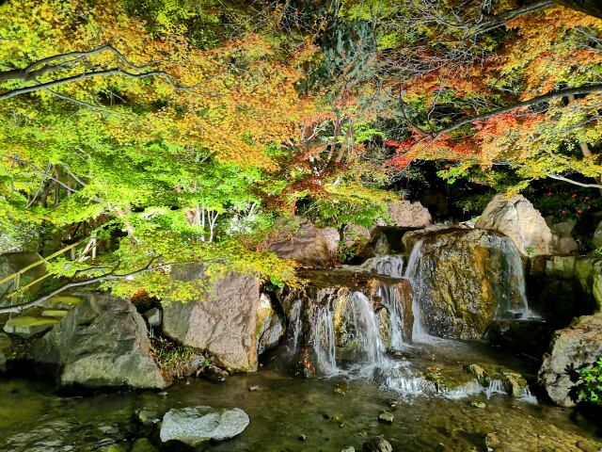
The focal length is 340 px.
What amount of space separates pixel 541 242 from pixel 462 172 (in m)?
4.00

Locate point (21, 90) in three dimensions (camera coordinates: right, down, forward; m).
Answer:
(-2.97, -1.43, 3.61)

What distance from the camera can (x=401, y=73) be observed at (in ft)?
30.5

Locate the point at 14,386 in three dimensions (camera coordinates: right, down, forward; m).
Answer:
(-5.75, 3.22, 6.83)

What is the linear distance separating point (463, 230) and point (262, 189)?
280 inches

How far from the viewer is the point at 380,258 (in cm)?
1275

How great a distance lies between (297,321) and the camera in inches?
357

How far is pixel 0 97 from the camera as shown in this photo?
3.56 metres

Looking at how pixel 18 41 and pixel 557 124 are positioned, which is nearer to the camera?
pixel 18 41

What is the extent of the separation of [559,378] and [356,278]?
5.10m

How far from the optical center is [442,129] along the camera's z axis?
4.16 metres

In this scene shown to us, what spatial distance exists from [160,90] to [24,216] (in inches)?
166

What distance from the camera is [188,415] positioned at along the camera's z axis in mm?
5551

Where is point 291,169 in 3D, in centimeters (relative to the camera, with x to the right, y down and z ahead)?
(-33, -191, 1139)

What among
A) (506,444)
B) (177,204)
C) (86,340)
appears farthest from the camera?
(177,204)

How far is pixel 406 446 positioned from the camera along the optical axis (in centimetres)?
559

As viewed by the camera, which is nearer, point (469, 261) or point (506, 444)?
point (506, 444)

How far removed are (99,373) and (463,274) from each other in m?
10.4

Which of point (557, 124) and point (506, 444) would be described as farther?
point (557, 124)

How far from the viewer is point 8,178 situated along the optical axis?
872cm

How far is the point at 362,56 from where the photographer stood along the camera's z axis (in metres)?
11.1

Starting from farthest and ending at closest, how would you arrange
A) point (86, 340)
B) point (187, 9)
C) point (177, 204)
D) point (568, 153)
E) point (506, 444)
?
point (568, 153), point (187, 9), point (177, 204), point (86, 340), point (506, 444)

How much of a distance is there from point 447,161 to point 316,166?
9.68 metres
